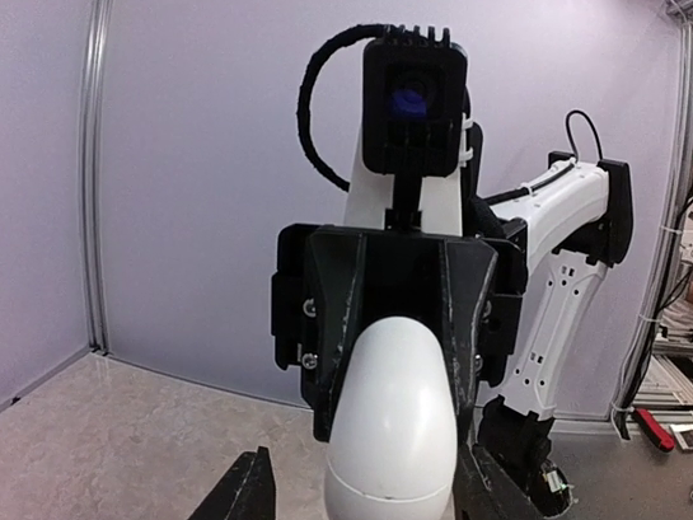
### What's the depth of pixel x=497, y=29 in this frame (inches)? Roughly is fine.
23 in

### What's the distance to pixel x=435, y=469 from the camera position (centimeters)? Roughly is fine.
7 cm

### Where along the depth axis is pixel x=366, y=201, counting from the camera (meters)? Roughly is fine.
0.18 m

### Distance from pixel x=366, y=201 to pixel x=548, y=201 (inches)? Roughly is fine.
9 in

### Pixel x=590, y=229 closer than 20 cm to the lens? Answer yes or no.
no

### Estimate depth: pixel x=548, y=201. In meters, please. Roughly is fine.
0.34 m

